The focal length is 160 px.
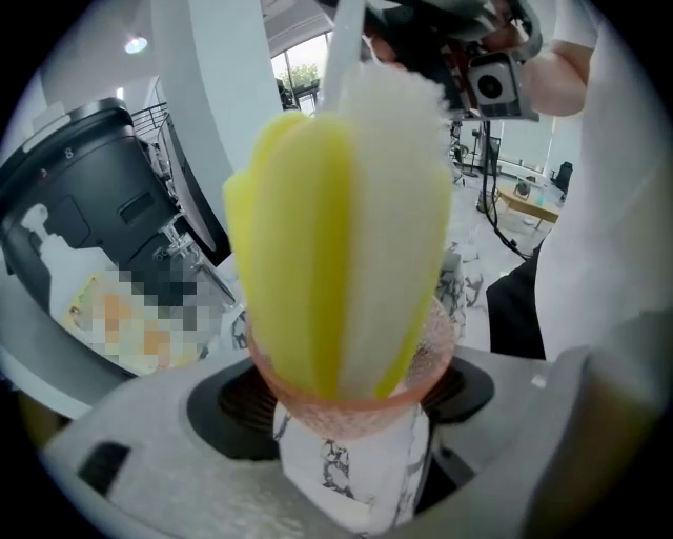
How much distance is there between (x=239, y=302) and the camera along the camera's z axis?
0.264 m

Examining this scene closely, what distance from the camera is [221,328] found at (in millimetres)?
228

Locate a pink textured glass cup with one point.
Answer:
[345, 420]

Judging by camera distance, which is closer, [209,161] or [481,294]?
[481,294]

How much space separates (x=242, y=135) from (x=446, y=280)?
0.500 metres

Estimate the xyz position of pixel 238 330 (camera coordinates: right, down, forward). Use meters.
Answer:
(-0.182, 0.112, 0.243)

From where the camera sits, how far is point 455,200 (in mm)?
2027

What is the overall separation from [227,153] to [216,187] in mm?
137

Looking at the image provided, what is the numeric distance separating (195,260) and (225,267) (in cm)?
19.2

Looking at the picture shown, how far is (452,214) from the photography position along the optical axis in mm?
1777

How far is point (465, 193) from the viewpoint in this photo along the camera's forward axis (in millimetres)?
2189

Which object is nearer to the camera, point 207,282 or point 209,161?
point 207,282

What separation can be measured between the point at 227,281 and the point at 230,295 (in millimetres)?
54

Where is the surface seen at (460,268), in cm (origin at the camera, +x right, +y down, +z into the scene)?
(17.7, 0.2, 20.3)

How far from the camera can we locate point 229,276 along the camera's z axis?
29.5 centimetres

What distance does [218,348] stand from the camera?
20.4cm

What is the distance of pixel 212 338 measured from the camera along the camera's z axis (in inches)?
8.48
